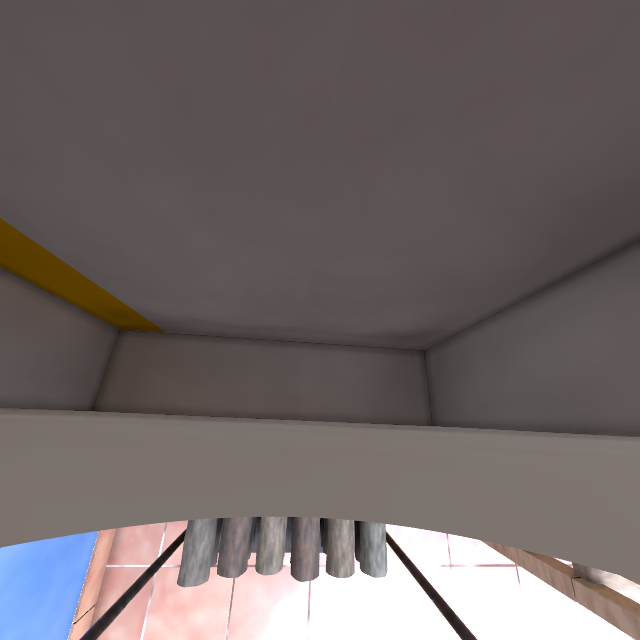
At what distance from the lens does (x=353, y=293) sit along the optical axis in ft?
2.357

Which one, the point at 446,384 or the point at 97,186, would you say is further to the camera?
the point at 446,384

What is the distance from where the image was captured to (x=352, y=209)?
434 millimetres

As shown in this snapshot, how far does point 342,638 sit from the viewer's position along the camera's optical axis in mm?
844

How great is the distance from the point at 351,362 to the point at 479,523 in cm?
118.7

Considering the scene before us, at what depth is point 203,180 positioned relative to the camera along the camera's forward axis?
0.392m

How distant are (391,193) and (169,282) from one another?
61.3 cm

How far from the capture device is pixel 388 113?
0.975ft

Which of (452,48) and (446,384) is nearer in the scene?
(452,48)

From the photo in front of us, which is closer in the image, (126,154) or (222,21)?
(222,21)

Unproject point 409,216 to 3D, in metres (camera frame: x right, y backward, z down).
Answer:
(0.155, -0.443, -0.179)

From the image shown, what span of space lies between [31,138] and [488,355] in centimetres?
110.3

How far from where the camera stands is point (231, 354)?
3.733 feet

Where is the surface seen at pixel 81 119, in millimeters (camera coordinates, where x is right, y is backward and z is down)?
(-295, -317, -248)

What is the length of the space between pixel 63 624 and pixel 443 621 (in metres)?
1.165

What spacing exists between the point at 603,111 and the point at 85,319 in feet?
4.497

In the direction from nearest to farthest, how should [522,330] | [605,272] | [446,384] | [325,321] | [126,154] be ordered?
[126,154] < [605,272] < [522,330] < [325,321] < [446,384]

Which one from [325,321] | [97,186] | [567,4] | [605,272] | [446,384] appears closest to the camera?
[567,4]

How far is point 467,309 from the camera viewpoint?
0.786 metres

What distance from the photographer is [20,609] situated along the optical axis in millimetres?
583

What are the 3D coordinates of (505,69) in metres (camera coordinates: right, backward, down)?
(0.186, -0.256, -0.251)

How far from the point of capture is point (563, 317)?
598 mm

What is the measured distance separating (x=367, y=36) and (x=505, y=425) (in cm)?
90.0
